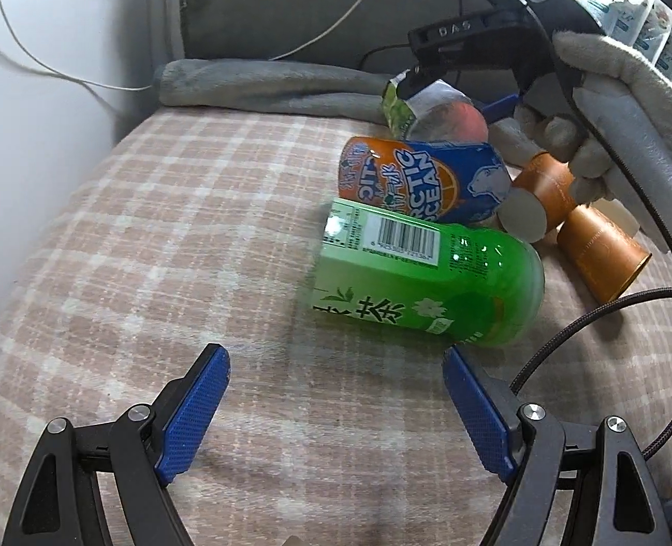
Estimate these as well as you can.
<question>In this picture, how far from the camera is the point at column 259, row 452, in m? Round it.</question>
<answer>0.13 m</answer>
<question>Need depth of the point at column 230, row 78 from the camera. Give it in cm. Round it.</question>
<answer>28 cm</answer>
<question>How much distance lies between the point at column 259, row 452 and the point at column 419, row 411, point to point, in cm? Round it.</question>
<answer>8 cm</answer>
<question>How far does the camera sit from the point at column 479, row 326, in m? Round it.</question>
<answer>0.14 m</answer>
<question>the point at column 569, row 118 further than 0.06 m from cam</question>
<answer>yep</answer>
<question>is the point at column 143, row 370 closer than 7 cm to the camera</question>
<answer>nope</answer>
